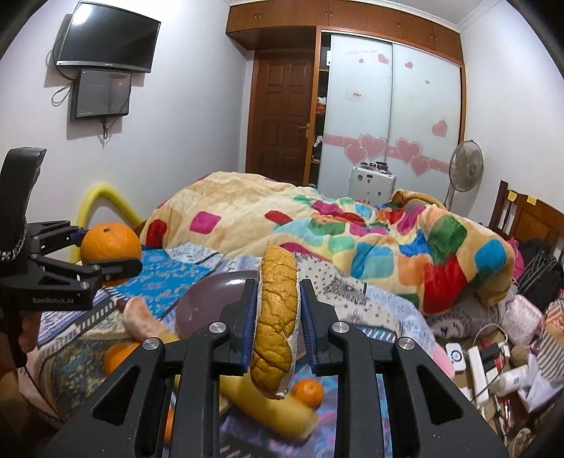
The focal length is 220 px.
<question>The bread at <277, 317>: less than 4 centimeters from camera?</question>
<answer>No.</answer>
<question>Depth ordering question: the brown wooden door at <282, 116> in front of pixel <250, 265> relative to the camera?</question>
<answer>No.</answer>
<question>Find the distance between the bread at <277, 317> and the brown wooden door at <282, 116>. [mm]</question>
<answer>Around 2774 millimeters.</answer>
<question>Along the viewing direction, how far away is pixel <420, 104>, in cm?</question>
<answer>Around 149.6 centimeters.</answer>
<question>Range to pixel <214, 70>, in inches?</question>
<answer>Around 68.2 inches.</answer>
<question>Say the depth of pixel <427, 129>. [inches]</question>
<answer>Around 61.4 inches.</answer>
